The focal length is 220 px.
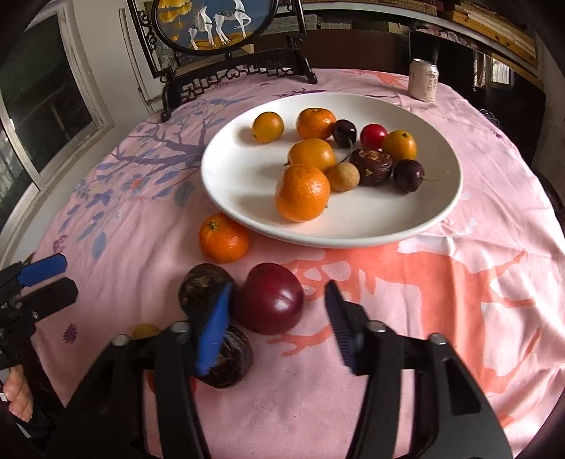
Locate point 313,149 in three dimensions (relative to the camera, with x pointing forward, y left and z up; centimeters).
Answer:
(16.8, -2.8, 6.6)

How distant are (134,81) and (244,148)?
1426 millimetres

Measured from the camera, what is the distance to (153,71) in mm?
376

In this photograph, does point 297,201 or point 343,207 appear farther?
point 343,207

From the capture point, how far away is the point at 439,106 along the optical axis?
0.897 ft

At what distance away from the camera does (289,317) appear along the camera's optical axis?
4.21 inches

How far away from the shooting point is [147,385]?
0.10 metres

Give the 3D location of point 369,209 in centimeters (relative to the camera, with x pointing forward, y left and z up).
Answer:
(16.1, -7.1, 1.6)

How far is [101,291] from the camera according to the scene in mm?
157

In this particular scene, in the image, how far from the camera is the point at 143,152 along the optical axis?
13.31 inches

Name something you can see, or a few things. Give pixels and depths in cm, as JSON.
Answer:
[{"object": "drink can", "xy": [423, 85], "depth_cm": 29.1}, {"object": "small yellow fruit", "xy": [143, 331], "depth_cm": 11.1}, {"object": "dark red plum", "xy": [272, 298], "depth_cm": 10.5}, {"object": "mandarin", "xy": [223, 238], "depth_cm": 14.3}, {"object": "white plate", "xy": [417, 226], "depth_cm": 11.1}]

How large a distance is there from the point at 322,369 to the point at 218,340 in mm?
63

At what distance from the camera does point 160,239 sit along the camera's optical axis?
184 mm

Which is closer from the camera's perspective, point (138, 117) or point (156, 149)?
point (156, 149)

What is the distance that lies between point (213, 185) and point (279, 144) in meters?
0.11

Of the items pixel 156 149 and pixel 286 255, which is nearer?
pixel 286 255

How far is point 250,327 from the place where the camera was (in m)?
0.11
